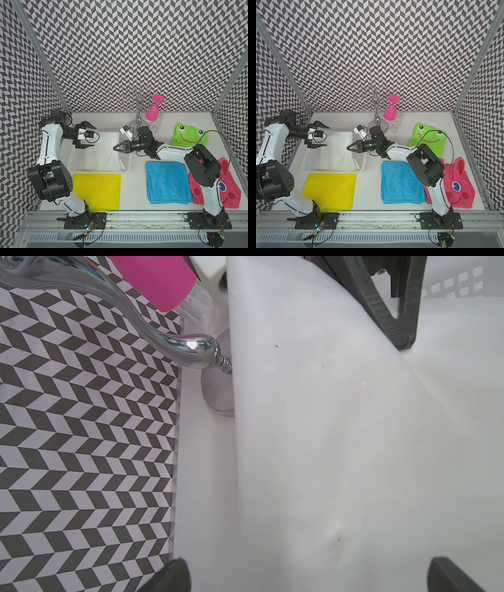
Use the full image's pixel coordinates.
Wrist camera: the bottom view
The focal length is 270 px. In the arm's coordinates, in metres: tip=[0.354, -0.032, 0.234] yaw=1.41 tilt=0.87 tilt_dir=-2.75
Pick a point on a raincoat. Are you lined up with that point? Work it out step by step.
Raincoat: pixel (366, 425)
Where the gripper would land if lowered straight down: (401, 502)
Error right in the image ≈ 0.022 m (as if seen from straight overhead; perspective puts the point's pixel left of the landing spot)
Error up in the image ≈ 0.047 m
Image right, in the arm's axes = (cos(yaw), sin(yaw)) = (cos(1.41), sin(1.41)) = (0.160, 0.987)
Image up, in the arm's axes = (-sin(yaw), cos(yaw)) = (-0.987, 0.160)
Move = error right × image right + error up × image up = 0.022 × (0.160, 0.987) + 0.047 × (-0.987, 0.160) = (-0.043, 0.029) m
New position = tip + move = (0.354, -0.032) + (-0.043, 0.029) = (0.311, -0.003) m
Distance to move = √((-0.043)² + 0.029²) = 0.052 m
Lined up (within 0.02 m)? 0.052 ≥ 0.02, so no
